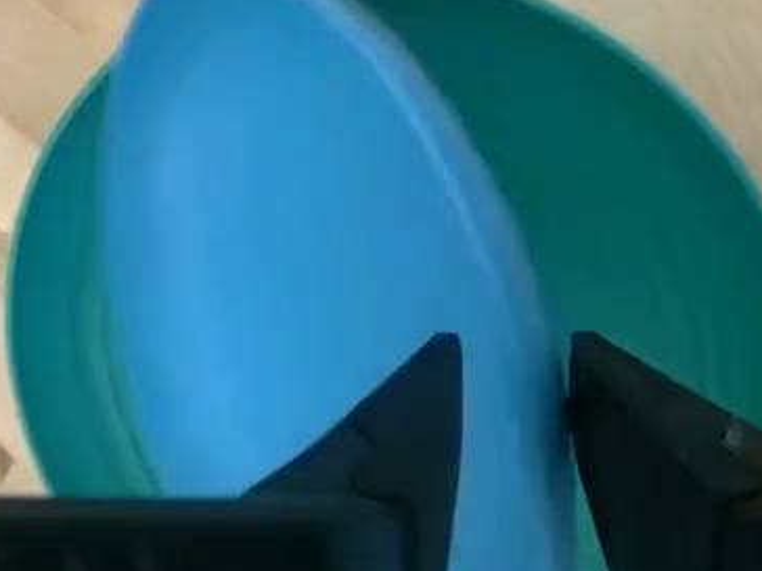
For alignment with the teal plate @ column 675, row 260, the direction of travel is right.
In the pointing direction, the distance still to close between the jaws and the teal plate @ column 675, row 260 is nine centimetres.
